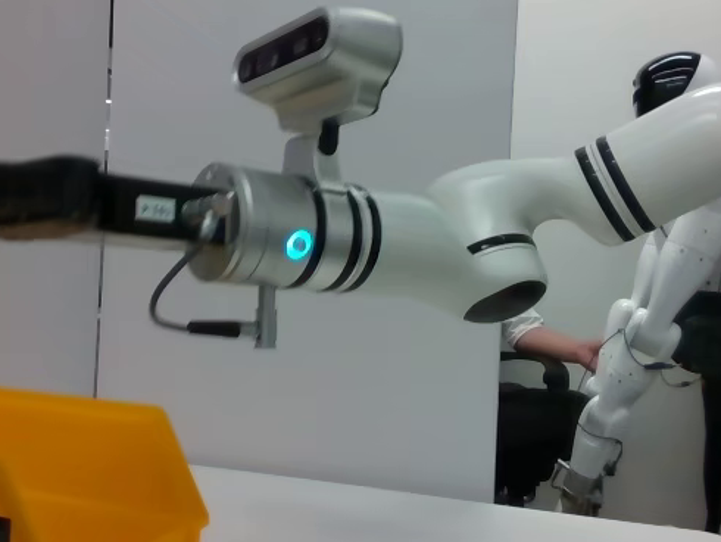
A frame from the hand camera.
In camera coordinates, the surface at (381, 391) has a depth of 32.8 in.
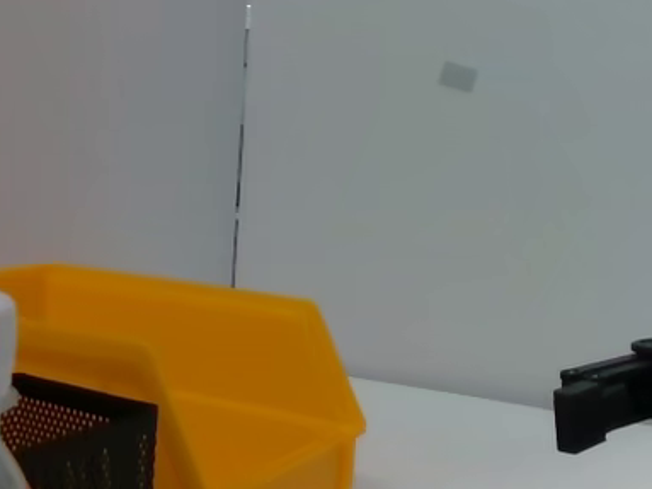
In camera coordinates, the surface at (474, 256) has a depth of 33.3 in.
